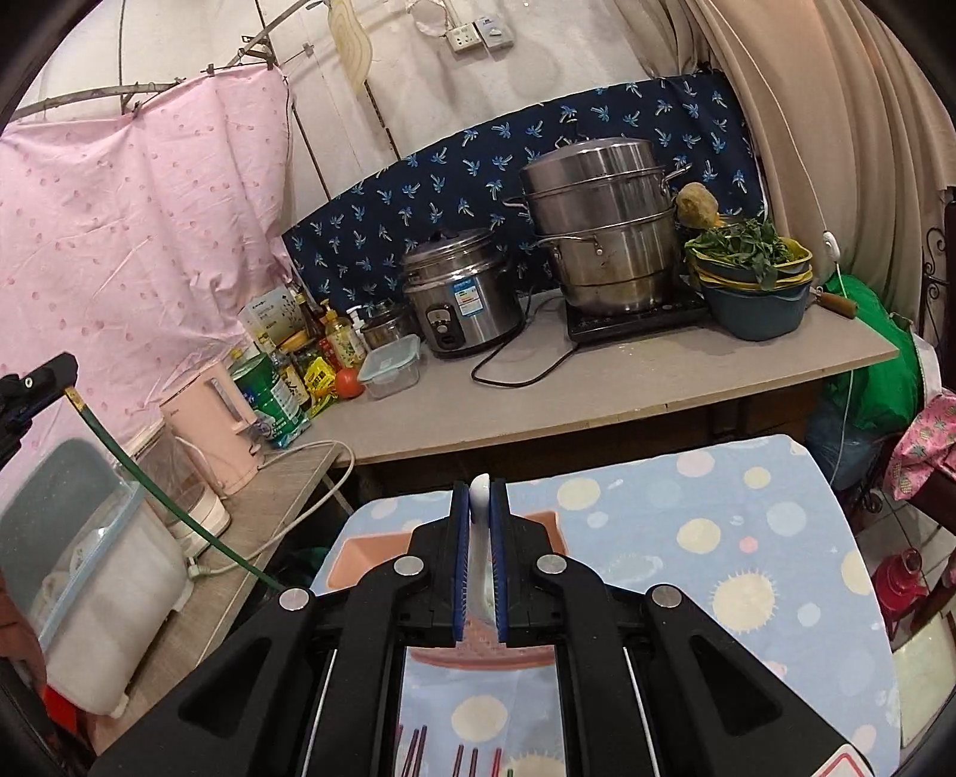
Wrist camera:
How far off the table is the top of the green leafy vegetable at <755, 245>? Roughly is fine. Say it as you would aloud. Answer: twenty-three centimetres
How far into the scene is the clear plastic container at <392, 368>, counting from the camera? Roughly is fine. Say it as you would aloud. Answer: seventy-eight centimetres
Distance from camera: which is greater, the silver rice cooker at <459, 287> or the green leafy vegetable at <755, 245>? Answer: the silver rice cooker
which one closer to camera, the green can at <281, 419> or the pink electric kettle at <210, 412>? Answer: the pink electric kettle
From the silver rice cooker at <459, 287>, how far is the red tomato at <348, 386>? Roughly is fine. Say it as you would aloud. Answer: thirty-seven centimetres
